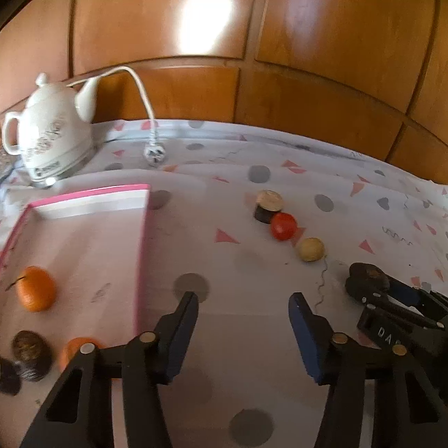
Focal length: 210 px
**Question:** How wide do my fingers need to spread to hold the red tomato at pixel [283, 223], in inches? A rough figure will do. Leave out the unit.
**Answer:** 1

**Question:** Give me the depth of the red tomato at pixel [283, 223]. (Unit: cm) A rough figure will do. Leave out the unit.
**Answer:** 22

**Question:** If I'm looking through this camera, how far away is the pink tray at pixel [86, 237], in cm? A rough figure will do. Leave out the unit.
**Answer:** 18

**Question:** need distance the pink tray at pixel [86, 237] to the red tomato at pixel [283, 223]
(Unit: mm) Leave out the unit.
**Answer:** 211

